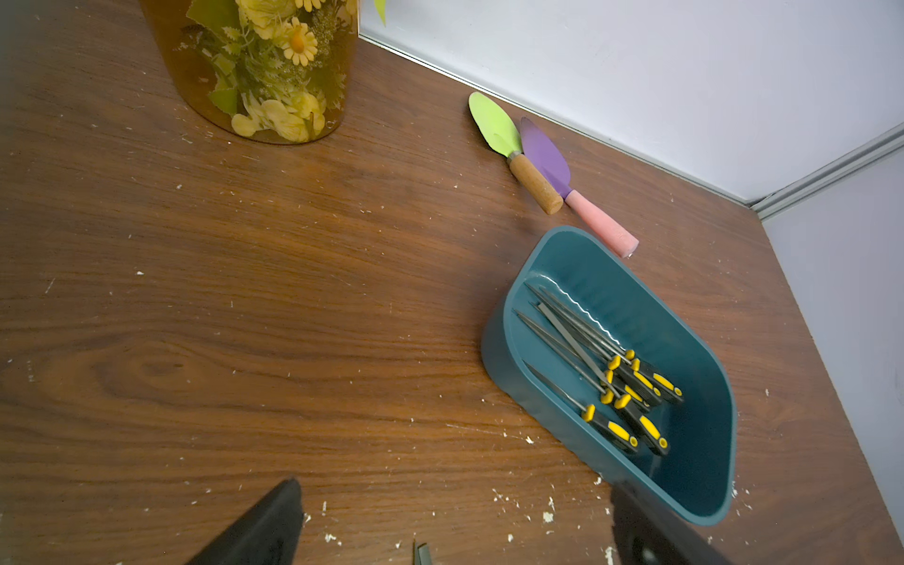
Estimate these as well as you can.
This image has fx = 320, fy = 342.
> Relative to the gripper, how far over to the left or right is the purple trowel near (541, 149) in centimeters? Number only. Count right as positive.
+12
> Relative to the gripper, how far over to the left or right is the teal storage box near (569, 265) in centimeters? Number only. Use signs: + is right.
+12
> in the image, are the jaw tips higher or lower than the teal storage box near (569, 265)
lower
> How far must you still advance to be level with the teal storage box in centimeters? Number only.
25
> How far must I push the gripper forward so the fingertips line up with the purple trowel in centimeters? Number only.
41
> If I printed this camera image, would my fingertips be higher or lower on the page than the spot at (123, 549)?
higher
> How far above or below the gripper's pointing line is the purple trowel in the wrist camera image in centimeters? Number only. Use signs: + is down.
-7
